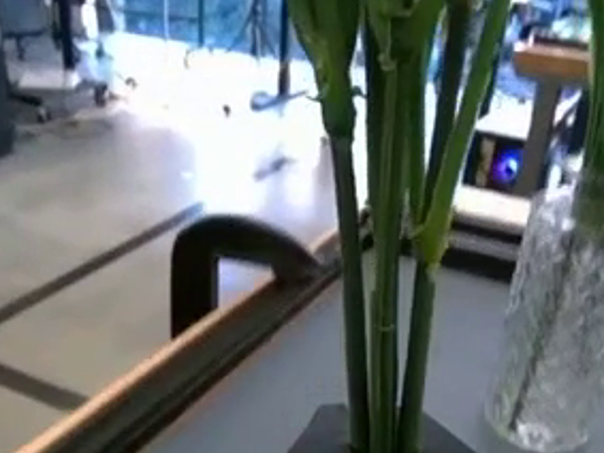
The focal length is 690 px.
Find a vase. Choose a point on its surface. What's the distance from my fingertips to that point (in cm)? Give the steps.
Where the fingertips would meet: pixel (376, 444), depth ≈ 11.0 cm
Vase: pixel (592, 227), depth ≈ 28.7 cm
Ahead = object depth - fingertip depth = 28.7 - 11.0 = 17.7 cm
Right of the fingertips ≈ 10.6 cm
Down from the fingertips ≈ -5.9 cm
Total distance = sqrt(ahead^2 + right^2 + down^2) = sqrt(17.7^2 + 10.6^2 + (-5.9)^2) = 21.5 cm
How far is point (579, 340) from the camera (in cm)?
30.8
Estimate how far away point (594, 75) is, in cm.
26.6
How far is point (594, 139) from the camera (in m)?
0.28
